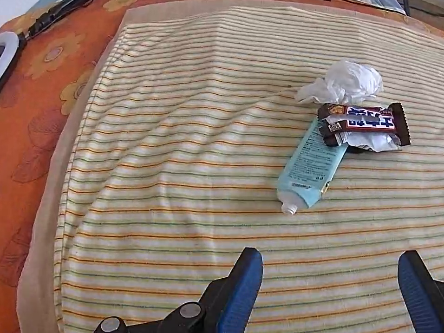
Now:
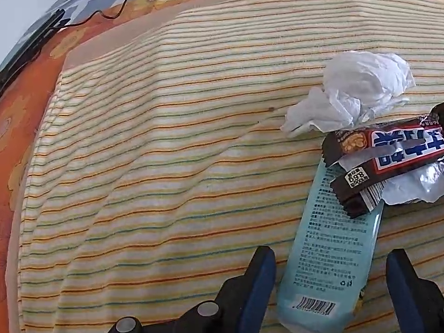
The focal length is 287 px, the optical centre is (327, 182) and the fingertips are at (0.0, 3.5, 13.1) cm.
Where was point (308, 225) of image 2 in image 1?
[302, 148]
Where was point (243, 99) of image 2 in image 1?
[271, 76]
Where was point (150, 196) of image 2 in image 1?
[205, 117]
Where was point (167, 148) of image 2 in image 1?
[219, 93]
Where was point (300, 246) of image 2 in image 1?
[295, 159]
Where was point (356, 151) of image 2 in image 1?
[337, 114]
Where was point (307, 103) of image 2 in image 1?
[312, 85]
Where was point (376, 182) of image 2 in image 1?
[345, 131]
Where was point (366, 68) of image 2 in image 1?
[352, 71]
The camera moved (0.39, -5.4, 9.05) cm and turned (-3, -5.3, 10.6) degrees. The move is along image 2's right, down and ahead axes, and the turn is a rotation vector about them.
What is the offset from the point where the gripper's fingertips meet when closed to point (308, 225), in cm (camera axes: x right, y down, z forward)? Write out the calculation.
Same point in image 1: (302, 148)
Lens distortion: small
Without the rotation = (302, 148) rotated by (3, 5.3, -10.6) degrees = (321, 136)
Disparity in y = 136 - 225 = -89 px
Pixels from centre = 136 - 182 = -46 px
Depth = (focal length * move down - pixels from centre * move ahead) / disparity = (287 * (-5.4) - (-46) * 9.05) / (-89) = (-1549.8 - (-416.3)) / (-89) = -1133.5 / (-89) = 12.7 cm
Right of the camera = (x - centre x) * depth / focal length = (308 - 327) * 12.7 / 287 = -0.8 cm
Down from the camera = (y - centre y) * depth / focal length = (225 - 182) * 12.7 / 287 = 1.9 cm
From the fingertips = (right, down, depth) - fingertips = (-0.8, 1.9, 12.7) - (0.0, 3.5, 13.1) = (-0.8, -1.6, -0.4) cm
Between the fingers? maybe
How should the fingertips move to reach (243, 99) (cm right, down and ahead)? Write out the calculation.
Same point in image 1: (271, 76)
Lens distortion: small
Without the rotation = (271, 76) rotated by (3, 5.3, -10.6) degrees = (277, 70)
Disparity in x = 277 - 243 = 34 px
Pixels from centre = 277 - 327 = -50 px
Depth = (focal length * move right - pixels from centre * move ahead) / disparity = (287 * 0.39 - (-50) * 9.05) / 34 = (111.93 - (-452.5)) / 34 = 564.43 / 34 = 16.6 cm
Right of the camera ~ -5.2 cm
Down from the camera ~ -5.1 cm
From the fingertips = (right, down, depth) - fingertips = (-5.2, -5.1, 16.6) - (0.0, 3.5, 13.1) = (-5.2, -8.6, 3.5) cm
Between the fingers? no
